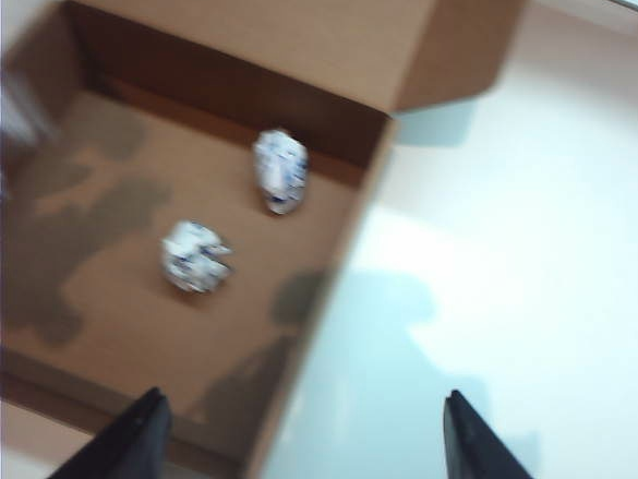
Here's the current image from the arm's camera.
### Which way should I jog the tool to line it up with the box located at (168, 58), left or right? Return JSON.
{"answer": "left"}

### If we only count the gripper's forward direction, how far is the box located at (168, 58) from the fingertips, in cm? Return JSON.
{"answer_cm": 22.9}

